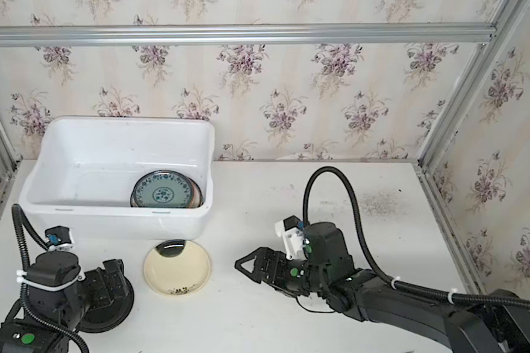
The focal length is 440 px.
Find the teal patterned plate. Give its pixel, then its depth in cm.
(159, 188), 111.6 cm
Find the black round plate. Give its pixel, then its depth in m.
(115, 310), 0.934 m
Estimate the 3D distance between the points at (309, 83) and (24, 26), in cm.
70.5
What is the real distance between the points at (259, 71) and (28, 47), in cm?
56.7
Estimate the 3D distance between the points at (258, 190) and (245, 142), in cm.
15.5
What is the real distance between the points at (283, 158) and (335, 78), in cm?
26.9
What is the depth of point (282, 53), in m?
1.073
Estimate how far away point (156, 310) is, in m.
0.952
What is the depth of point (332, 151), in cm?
127.9
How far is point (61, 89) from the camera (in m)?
1.132
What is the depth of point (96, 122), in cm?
115.1
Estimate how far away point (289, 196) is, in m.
1.180
